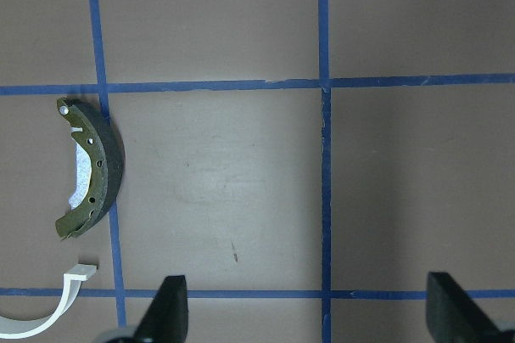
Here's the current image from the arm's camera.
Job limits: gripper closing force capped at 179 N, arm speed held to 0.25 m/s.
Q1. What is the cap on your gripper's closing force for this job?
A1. 179 N

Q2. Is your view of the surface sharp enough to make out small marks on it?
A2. Yes, the surface is in fairly clear focus and small scuffs can be seen on it.

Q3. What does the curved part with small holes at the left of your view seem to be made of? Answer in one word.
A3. Metal

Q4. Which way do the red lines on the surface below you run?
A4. The lines are blue.

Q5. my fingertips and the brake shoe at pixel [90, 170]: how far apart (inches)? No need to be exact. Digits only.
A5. 13

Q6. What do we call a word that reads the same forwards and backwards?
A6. A word that reads the same in both directions is called a palindrome.

